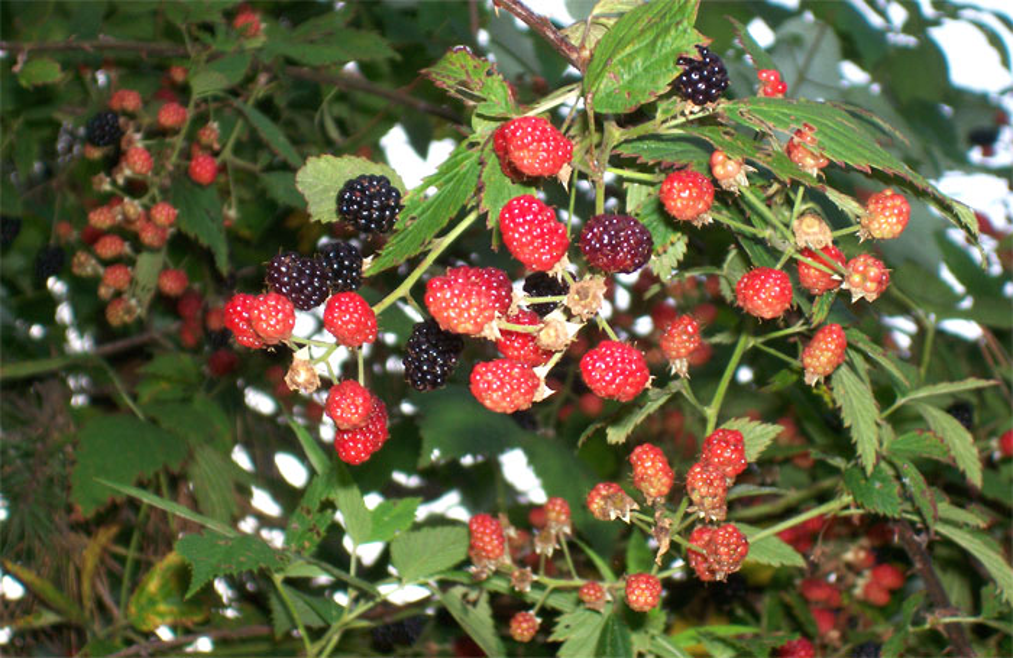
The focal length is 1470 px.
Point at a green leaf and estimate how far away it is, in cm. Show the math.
Pixel: (431, 207)
Edge pixels: (372, 275), (478, 149)
Apparent size = sqrt((478 - 372)^2 + (275 - 149)^2) = 165 px
Physical size ≈ 3.8 cm
Depth = focal length * physical size / apparent size = 1470 * 3.8 / 165 = 33.9 cm
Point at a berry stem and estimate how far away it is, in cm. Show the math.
Pixel: (426, 262)
Edge pixels: (376, 314), (476, 210)
Apparent size = sqrt((476 - 376)^2 + (314 - 210)^2) = 144 px
Physical size ≈ 3.4 cm
Depth = focal length * physical size / apparent size = 1470 * 3.4 / 144 = 34.7 cm
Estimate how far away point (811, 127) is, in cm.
34.1
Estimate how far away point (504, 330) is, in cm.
34.6
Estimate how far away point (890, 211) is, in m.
0.35
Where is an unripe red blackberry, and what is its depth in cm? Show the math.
Pixel: (615, 243)
Edge pixels: (581, 237), (653, 248)
Apparent size = sqrt((653 - 581)^2 + (248 - 237)^2) = 73 px
Physical size ≈ 1.7 cm
Depth = focal length * physical size / apparent size = 1470 * 1.7 / 73 = 34.2 cm
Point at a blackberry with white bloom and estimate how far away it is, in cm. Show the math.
Pixel: (430, 356)
Edge pixels: (421, 389), (439, 326)
Apparent size = sqrt((439 - 421)^2 + (389 - 326)^2) = 66 px
Physical size ≈ 1.6 cm
Depth = focal length * physical size / apparent size = 1470 * 1.6 / 66 = 35.6 cm
